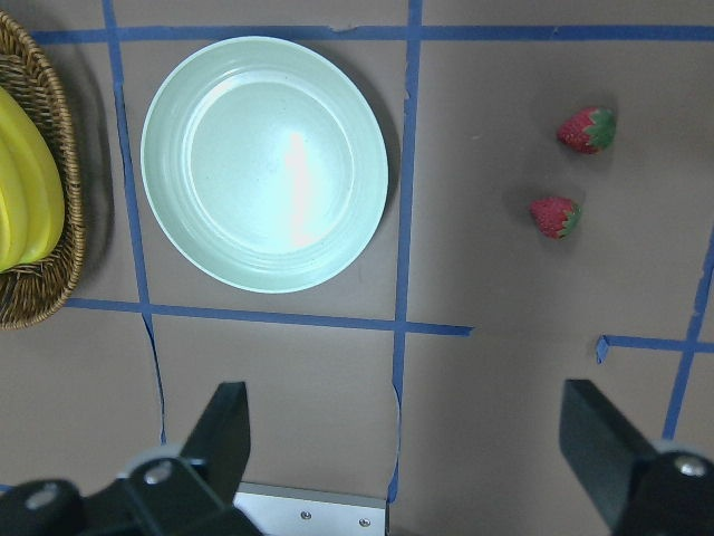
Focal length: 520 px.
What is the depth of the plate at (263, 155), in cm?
40.2
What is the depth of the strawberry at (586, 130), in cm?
34.7
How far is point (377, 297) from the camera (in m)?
0.449
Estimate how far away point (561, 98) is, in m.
0.380
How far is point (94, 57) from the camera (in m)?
0.416
